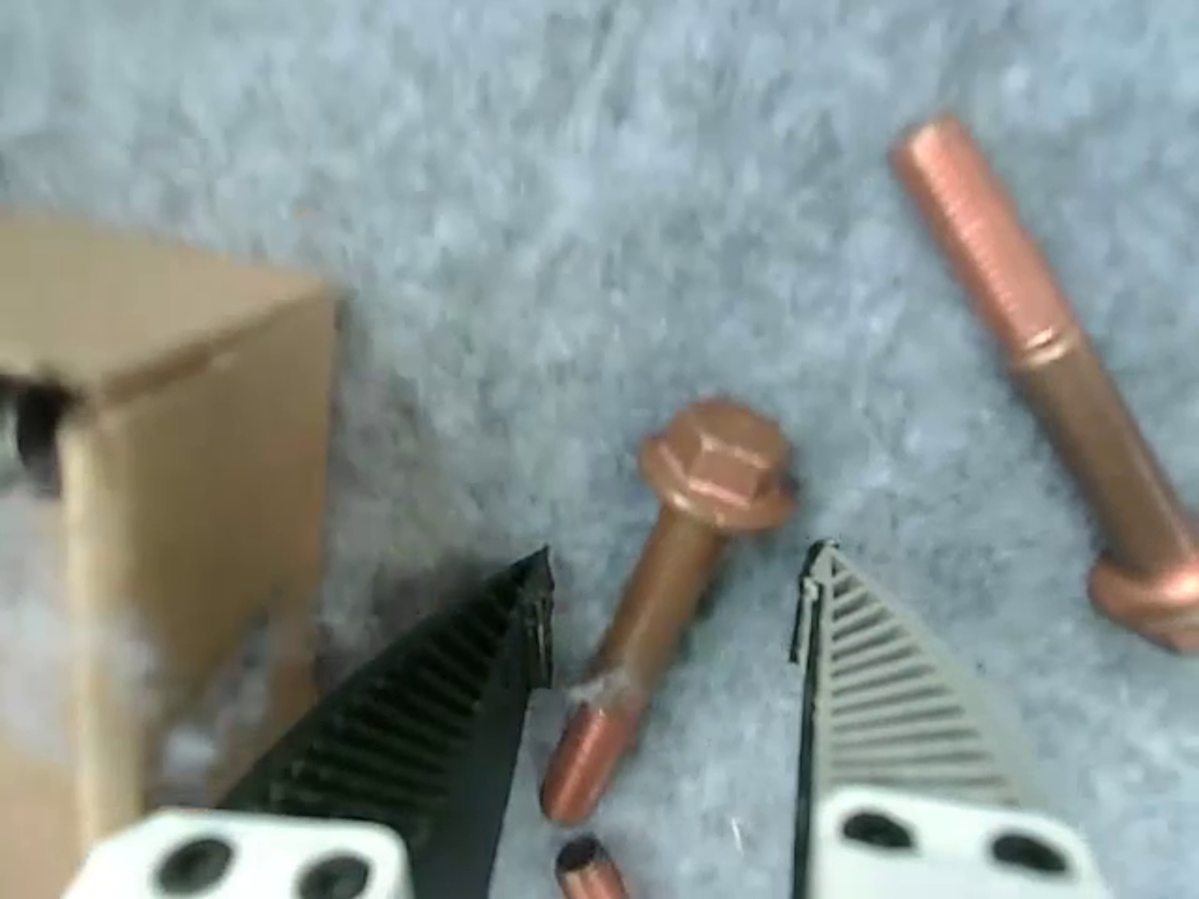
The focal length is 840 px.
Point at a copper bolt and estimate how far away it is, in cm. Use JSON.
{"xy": [1147, 572], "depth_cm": 10.7}
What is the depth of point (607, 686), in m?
0.12
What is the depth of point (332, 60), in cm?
9.9
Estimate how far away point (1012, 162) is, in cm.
9.9
